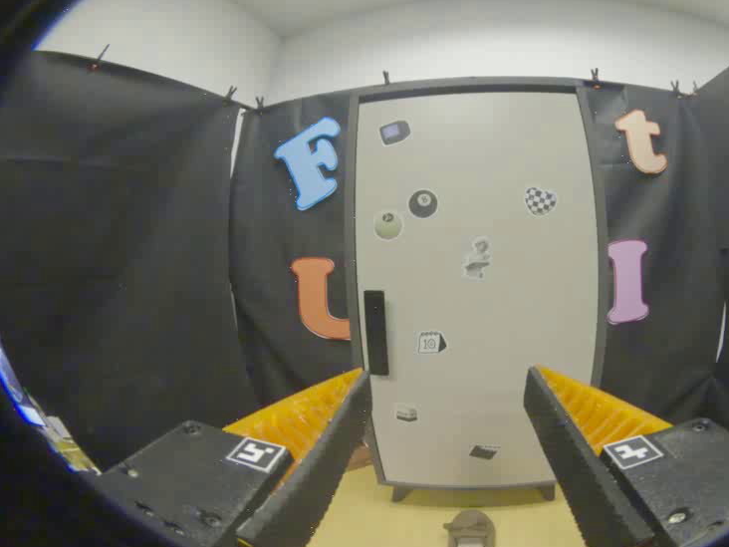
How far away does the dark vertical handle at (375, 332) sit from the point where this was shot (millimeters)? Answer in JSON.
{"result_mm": 460}
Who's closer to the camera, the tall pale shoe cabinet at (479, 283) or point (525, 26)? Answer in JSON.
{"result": "tall pale shoe cabinet at (479, 283)"}
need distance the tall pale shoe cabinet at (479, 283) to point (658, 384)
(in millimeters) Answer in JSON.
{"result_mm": 946}
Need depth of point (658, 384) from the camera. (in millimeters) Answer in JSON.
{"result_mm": 697}
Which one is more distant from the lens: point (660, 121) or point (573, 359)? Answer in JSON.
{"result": "point (660, 121)"}
